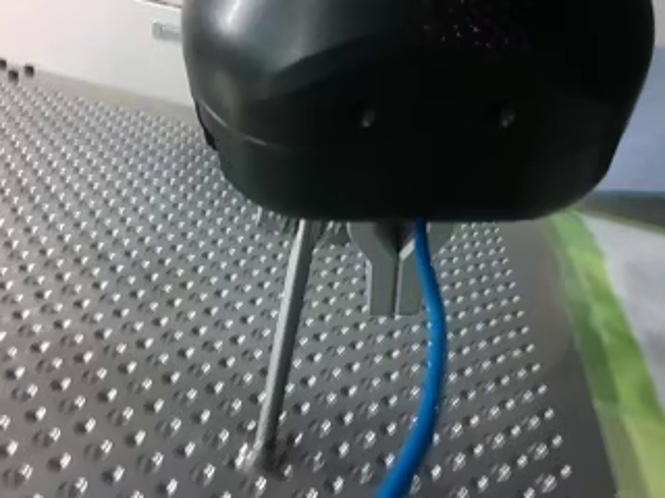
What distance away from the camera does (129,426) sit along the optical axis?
0.833ft

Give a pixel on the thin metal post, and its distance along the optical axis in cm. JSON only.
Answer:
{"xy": [279, 351], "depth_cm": 23.0}

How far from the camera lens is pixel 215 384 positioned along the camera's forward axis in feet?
0.94

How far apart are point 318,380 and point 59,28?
3.396ft

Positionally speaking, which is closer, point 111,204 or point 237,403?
point 237,403

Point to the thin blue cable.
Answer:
[431, 343]

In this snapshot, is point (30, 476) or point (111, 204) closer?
point (30, 476)

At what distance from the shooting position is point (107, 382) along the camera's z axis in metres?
0.27

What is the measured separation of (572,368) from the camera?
358 mm

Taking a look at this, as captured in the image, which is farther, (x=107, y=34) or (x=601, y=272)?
(x=107, y=34)

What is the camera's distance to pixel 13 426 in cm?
24.3

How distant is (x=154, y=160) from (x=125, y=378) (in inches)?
10.83

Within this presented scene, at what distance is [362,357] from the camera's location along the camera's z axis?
12.83 inches

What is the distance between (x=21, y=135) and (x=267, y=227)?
220mm

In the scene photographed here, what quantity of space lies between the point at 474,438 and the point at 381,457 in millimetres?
49

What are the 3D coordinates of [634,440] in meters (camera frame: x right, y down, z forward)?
(0.150, 0.096, 0.309)

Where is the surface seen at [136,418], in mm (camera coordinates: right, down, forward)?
(-80, 69, 258)

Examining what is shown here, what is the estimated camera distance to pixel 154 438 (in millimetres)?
250

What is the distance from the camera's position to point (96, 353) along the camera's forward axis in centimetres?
28.9
